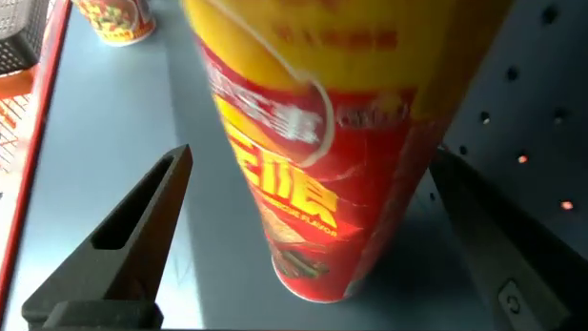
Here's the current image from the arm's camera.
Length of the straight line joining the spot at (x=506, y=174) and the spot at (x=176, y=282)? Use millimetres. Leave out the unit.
211

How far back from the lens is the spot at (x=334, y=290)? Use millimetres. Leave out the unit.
166

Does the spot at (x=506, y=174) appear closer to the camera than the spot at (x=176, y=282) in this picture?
yes

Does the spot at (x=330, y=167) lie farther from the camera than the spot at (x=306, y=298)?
no

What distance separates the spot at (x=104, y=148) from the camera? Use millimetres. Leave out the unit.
301

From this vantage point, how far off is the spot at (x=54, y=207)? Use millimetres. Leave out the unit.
263

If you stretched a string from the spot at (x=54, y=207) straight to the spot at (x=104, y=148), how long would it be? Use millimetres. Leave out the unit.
67

